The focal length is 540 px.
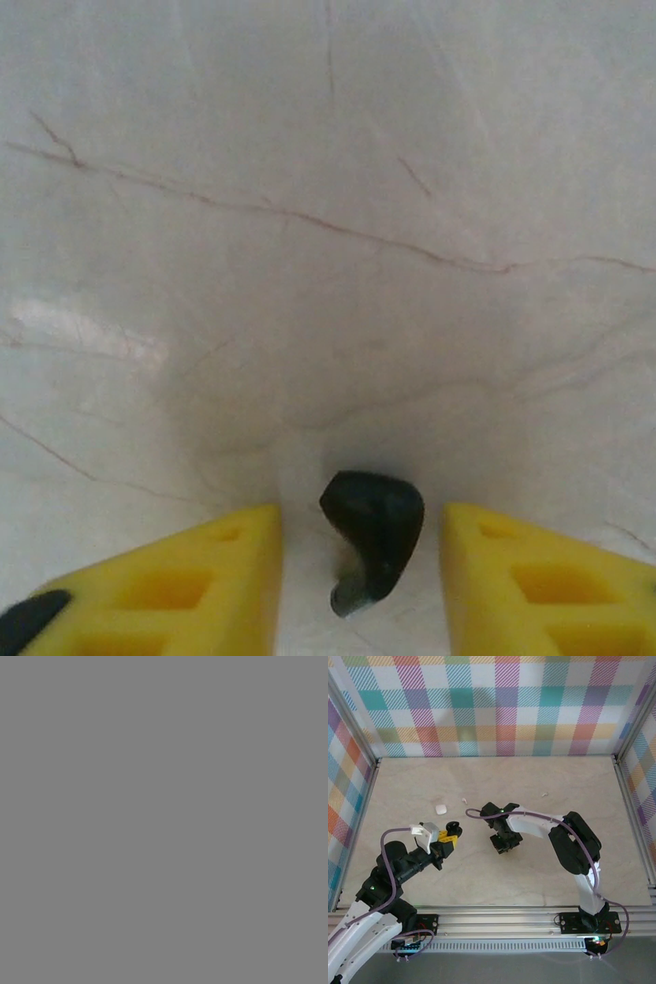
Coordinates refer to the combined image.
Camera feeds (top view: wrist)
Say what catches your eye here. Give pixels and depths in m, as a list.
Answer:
- black earbud [372,535]: 0.081 m

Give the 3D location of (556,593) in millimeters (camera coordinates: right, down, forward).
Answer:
(31, 36, 70)

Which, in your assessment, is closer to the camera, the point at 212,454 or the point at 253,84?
the point at 253,84

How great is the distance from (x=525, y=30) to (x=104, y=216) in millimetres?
59

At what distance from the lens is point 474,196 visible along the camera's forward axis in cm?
7.2

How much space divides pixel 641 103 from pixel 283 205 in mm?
49

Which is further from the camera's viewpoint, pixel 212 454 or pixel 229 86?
pixel 212 454

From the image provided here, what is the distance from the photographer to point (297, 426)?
3.40 inches

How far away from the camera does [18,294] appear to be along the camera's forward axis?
78mm

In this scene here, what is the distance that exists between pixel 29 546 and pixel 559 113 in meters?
0.110

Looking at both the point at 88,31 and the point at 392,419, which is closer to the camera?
the point at 88,31

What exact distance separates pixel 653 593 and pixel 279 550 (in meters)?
0.055

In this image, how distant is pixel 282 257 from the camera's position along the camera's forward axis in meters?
0.076

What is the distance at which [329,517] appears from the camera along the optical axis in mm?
85

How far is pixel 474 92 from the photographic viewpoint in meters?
0.067

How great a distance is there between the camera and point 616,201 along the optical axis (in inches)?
2.85

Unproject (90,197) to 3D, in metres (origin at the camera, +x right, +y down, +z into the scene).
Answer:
(-0.032, -0.017, 0.073)

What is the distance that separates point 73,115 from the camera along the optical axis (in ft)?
0.226
